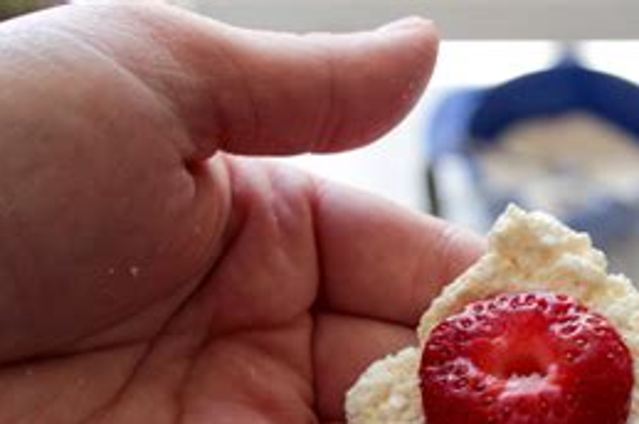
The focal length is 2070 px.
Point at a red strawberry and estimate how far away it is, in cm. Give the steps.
Pixel: (524, 390)
Opposite edges: (425, 412), (632, 368)
Apparent size = √((632 - 425)² + (412 - 368)²) = 212 px
Real size ≈ 4.1 cm
Distance from the camera = focal length · real size / apparent size = 2070 · 4.1 / 212 = 40.0 cm
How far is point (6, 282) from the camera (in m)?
0.425
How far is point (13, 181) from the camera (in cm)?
42.0
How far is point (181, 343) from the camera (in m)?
0.457
